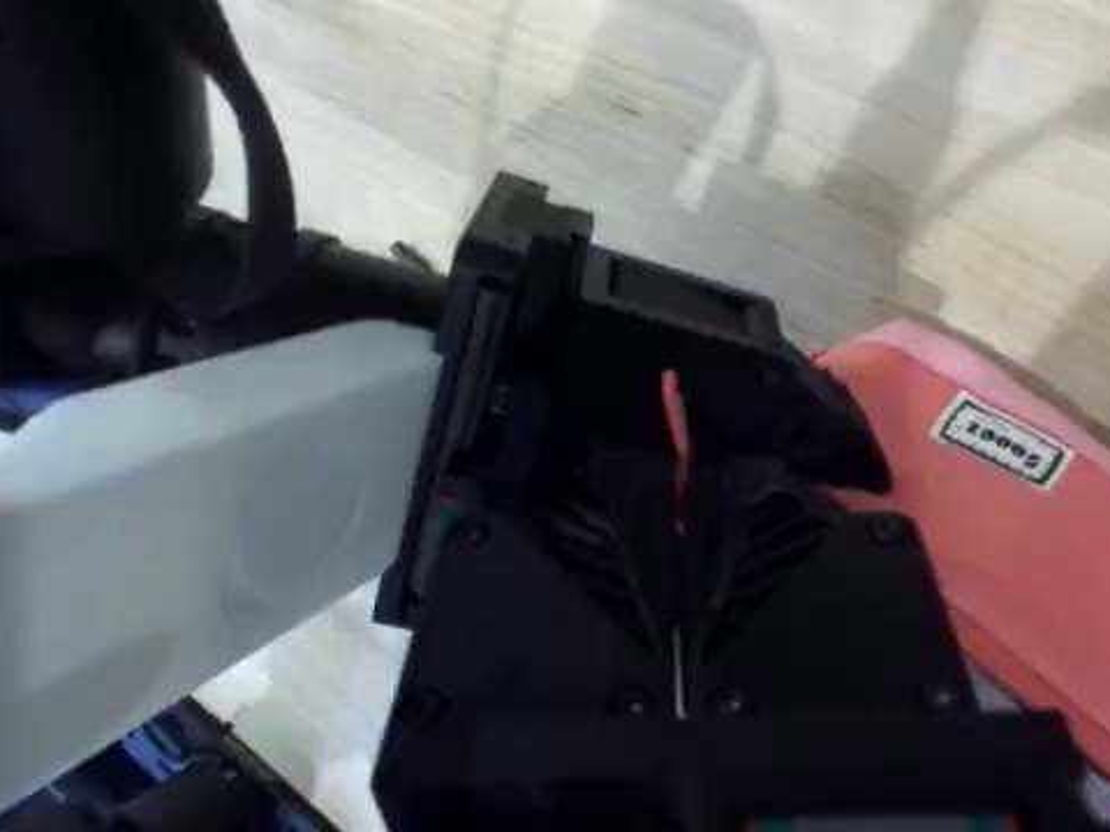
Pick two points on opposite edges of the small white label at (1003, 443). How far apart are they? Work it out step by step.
True size: about 3.8 cm
Endpoints: (941, 412), (1063, 473)
Size in pixels = sqrt((1063 - 941)^2 + (473 - 412)^2) = 136 px
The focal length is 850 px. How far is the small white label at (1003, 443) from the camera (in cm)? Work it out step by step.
Distance from the camera = focal length * true size / size in pixels = 850 * 3.8 / 136 = 23.8 cm
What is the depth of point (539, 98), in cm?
34.2
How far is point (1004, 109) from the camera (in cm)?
26.9
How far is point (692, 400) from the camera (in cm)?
19.2
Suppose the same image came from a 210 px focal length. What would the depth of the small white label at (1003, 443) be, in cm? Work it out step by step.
Distance from the camera = focal length * true size / size in pixels = 210 * 3.8 / 136 = 5.9 cm
